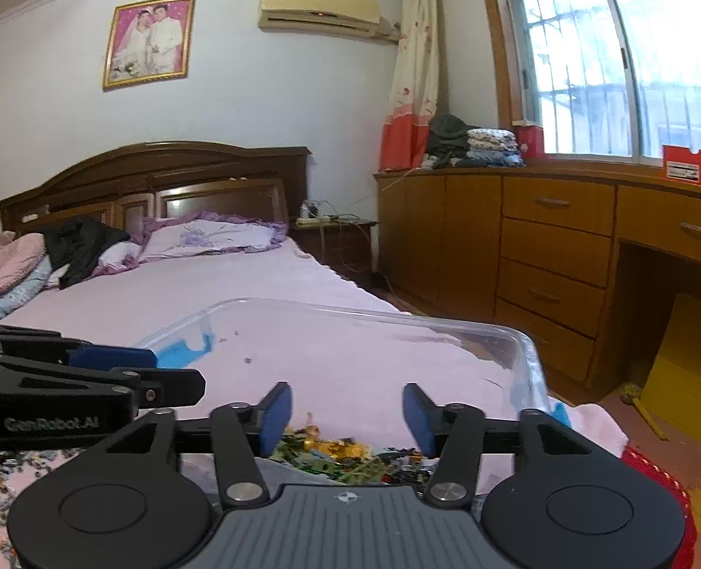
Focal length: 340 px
The 3D distance between the spot at pixel (398, 285) and the spot at pixel (369, 254) comes to 1.0 feet.
The straight-line distance between the spot at pixel (410, 213) and the spot at pixel (111, 260) is 5.1 feet.
Along the camera's viewing axis, the spot at pixel (111, 260) is 4.3 feet out.
